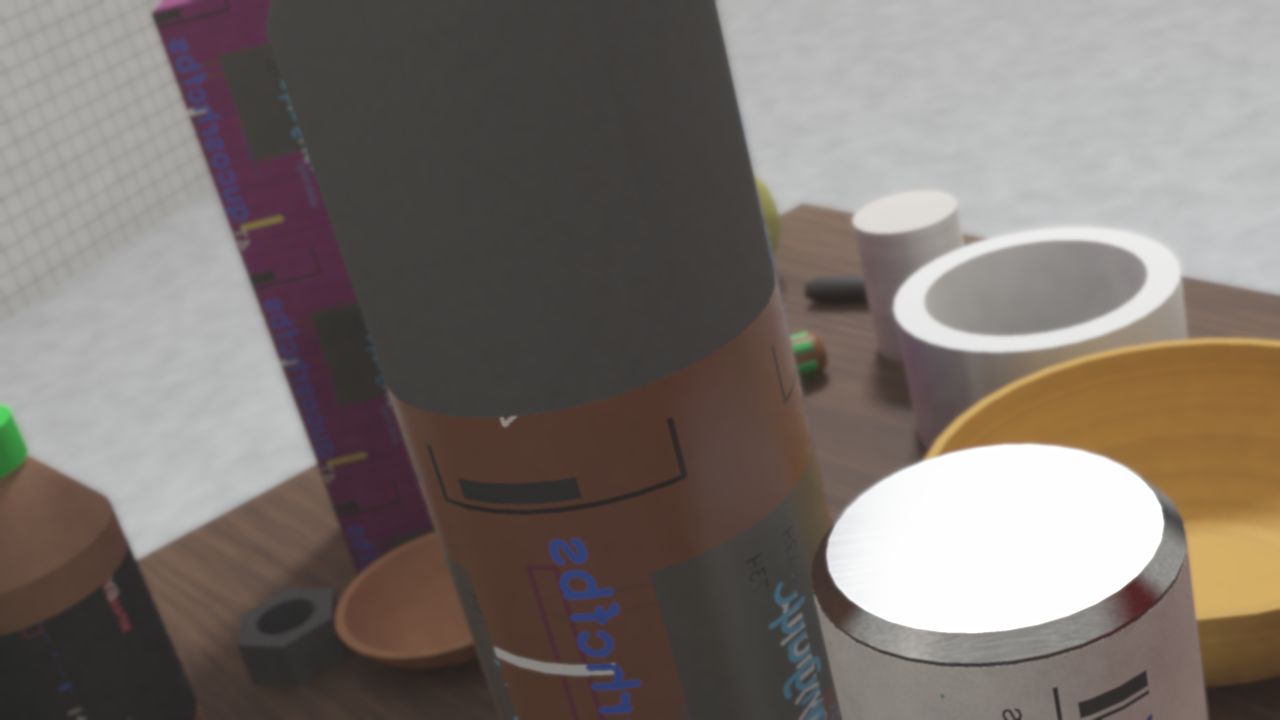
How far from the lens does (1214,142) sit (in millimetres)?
3055

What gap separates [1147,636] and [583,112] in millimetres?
141

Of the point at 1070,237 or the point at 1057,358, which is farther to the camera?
the point at 1070,237

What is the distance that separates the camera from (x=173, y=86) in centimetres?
430.4

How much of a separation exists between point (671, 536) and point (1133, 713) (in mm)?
95

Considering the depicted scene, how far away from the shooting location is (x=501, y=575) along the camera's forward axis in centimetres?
34.5

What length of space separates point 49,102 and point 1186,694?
3.986 m

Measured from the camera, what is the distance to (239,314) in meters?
3.477

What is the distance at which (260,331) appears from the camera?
3355 mm

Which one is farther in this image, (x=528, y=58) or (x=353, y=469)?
(x=353, y=469)

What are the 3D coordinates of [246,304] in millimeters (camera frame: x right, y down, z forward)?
(-844, -119, 3523)

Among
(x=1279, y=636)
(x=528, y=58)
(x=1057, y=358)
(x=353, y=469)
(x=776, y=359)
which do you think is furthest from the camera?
(x=353, y=469)

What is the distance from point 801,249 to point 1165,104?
274.1 cm

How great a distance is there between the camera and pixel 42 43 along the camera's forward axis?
3.921 m

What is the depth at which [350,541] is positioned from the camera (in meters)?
0.585

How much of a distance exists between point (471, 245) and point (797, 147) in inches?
131.20

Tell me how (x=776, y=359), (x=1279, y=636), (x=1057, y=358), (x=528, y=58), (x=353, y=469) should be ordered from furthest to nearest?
(x=353, y=469)
(x=1057, y=358)
(x=1279, y=636)
(x=776, y=359)
(x=528, y=58)

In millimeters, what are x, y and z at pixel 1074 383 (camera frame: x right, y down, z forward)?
(136, 7, 513)

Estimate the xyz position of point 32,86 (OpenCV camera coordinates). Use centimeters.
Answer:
(-144.0, -64.8, 389.3)

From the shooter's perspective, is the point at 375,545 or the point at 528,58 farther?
the point at 375,545

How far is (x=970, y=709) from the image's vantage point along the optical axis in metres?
0.304

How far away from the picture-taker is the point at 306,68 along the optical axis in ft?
1.000

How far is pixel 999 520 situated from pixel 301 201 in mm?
284
